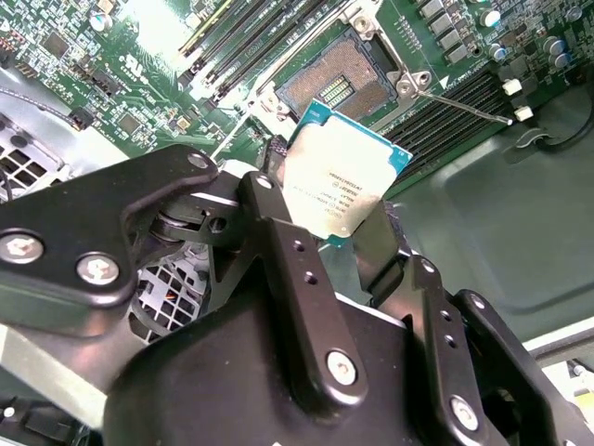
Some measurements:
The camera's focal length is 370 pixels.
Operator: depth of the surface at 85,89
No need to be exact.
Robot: Roughly 24 cm from the viewpoint.
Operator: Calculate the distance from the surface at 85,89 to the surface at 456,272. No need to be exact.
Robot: I'd say 25 cm.
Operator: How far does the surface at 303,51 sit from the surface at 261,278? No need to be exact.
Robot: Best guess: 17 cm.
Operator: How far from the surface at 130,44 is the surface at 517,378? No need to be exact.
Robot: Roughly 25 cm in a straight line.
